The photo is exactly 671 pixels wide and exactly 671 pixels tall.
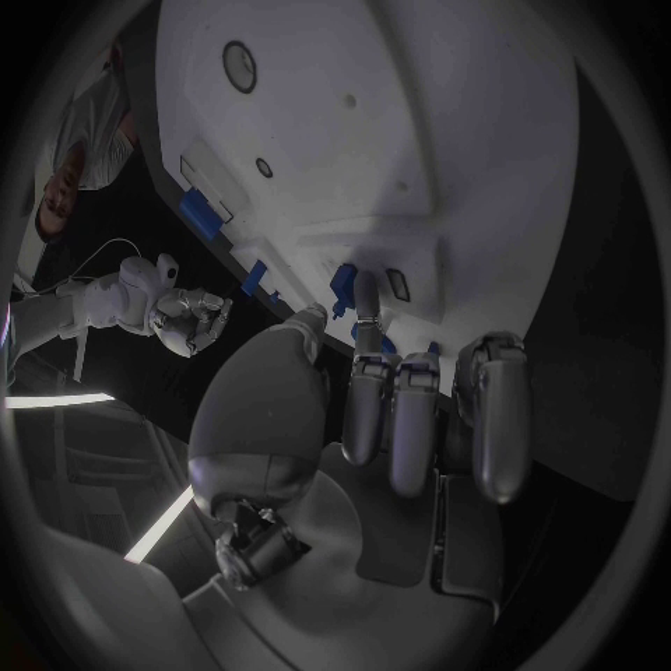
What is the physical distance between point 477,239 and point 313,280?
17.1 cm

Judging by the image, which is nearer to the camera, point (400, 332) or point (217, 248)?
point (400, 332)

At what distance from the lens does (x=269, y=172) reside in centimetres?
9.4

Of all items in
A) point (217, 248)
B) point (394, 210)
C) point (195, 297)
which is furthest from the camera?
point (217, 248)

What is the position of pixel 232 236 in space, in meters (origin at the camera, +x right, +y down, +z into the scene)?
(-0.164, -0.125, 0.254)

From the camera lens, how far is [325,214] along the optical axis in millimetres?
100

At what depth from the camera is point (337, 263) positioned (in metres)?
0.134

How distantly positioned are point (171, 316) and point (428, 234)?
0.363m

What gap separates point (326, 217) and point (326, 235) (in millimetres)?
27

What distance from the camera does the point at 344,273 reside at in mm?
125

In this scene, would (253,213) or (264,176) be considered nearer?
(264,176)

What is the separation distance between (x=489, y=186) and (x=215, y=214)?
0.268 metres

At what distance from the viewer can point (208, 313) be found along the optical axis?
0.887 feet

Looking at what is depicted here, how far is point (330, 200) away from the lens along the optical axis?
89mm

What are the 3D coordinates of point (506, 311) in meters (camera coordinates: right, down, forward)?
(0.089, -0.011, 0.076)

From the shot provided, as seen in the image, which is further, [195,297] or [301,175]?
[195,297]

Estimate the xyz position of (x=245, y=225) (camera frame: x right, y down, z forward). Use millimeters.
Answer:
(-111, -107, 196)

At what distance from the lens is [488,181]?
4.4 centimetres

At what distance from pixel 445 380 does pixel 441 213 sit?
0.174 meters

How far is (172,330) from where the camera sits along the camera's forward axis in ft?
0.811

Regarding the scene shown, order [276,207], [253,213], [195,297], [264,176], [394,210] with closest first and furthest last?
[394,210] < [264,176] < [276,207] < [253,213] < [195,297]

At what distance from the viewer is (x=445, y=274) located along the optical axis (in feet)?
0.298

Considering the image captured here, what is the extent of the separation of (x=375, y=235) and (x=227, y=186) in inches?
5.24
